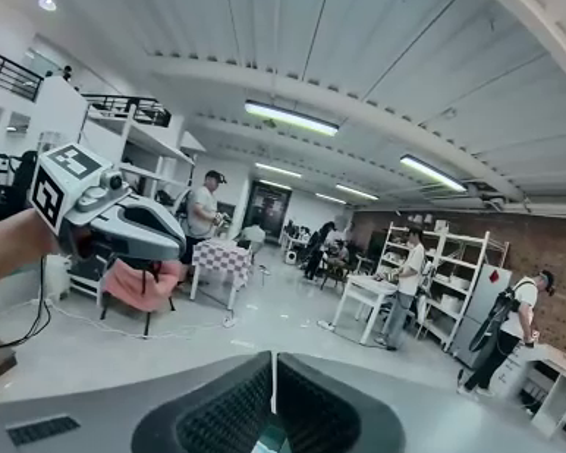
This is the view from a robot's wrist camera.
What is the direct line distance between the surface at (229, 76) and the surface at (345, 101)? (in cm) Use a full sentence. Measured point to point, the surface at (229, 76) and the surface at (345, 101) are 197.5 cm apart.
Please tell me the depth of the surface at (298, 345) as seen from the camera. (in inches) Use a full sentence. From the viewpoint of this photo, the surface at (298, 345) is 125.3 in away.
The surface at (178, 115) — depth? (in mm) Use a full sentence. The estimated depth of the surface at (178, 115) from the camera is 5261 mm.
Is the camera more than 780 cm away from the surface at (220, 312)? No.
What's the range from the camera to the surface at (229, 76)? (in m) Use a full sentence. The estimated depth of the surface at (229, 76) from the camera is 3.319 m.
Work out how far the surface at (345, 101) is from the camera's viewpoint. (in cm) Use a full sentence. Along the camera's viewing axis, the surface at (345, 101) is 348.5 cm out.
